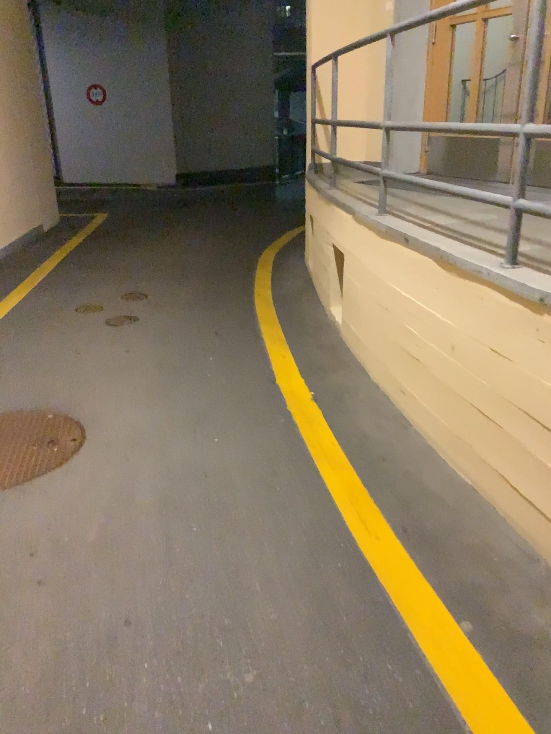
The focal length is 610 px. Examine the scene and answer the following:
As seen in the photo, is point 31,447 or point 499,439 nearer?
point 499,439

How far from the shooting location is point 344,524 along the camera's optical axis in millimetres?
2342

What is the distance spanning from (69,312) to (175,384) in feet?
5.55

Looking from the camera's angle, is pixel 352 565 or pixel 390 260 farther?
pixel 390 260

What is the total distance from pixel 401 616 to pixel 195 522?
0.87 meters

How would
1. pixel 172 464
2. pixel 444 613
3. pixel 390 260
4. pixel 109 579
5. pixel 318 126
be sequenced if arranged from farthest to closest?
1. pixel 318 126
2. pixel 390 260
3. pixel 172 464
4. pixel 109 579
5. pixel 444 613

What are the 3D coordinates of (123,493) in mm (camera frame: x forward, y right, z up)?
(2566, -635, -565)

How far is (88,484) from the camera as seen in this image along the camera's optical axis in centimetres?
263

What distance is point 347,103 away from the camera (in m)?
4.33

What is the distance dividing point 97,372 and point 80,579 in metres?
1.83

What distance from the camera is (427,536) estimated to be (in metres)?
2.25

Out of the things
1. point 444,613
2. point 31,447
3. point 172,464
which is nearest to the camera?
point 444,613

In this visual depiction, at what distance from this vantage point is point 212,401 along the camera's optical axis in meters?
3.35

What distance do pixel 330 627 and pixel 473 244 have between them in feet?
5.39

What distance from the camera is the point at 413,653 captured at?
1.77m

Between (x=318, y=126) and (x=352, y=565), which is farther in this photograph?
(x=318, y=126)

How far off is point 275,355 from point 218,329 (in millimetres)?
966

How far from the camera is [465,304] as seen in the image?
244cm

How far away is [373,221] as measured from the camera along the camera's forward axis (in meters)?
3.38

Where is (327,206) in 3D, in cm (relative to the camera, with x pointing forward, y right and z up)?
(451, 39, 113)

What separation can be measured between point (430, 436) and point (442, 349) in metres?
0.43

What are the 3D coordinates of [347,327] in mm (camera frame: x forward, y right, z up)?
(4078, 488, 215)

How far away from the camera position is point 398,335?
3.13m
